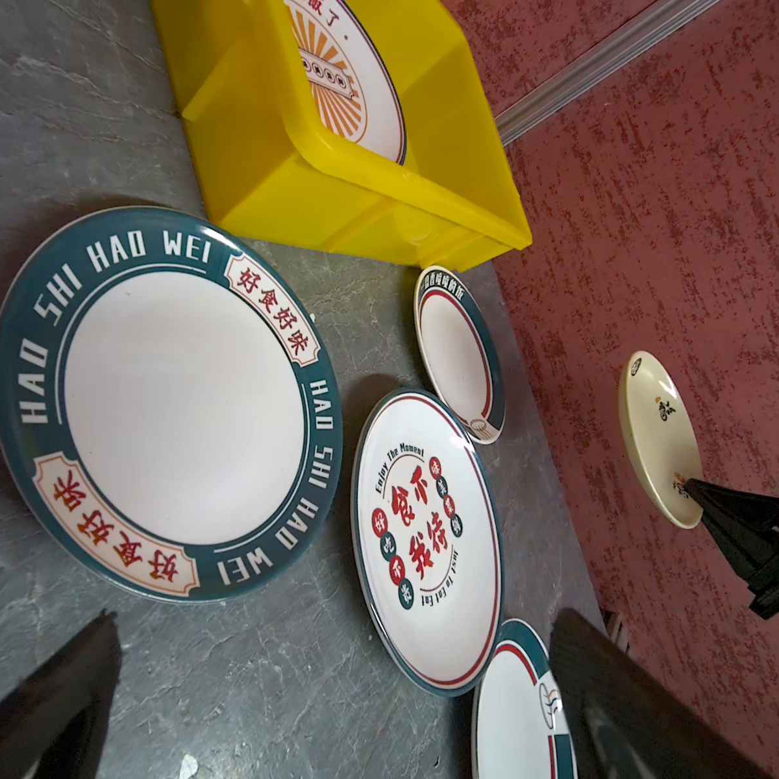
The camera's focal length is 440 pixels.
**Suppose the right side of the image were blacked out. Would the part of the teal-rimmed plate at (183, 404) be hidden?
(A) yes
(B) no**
(B) no

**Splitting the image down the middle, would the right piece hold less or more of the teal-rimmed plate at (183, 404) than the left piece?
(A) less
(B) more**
(A) less

